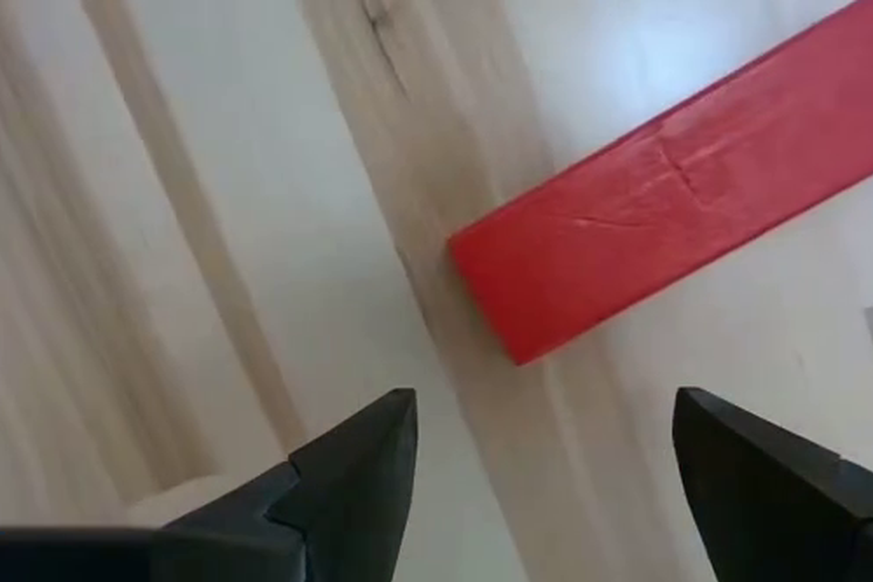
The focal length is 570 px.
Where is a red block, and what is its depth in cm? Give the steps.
Location: (823, 112)
Endpoints: (662, 114), (736, 247)
Apparent span = sqrt((736 - 662)^2 + (247 - 114)^2) = 152 px
Actual span ≈ 2.8 cm
Distance = focal length * actual span / apparent span = 570 * 2.8 / 152 = 10.5 cm
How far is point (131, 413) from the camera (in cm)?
13.5
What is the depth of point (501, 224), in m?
0.108
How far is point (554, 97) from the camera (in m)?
0.117
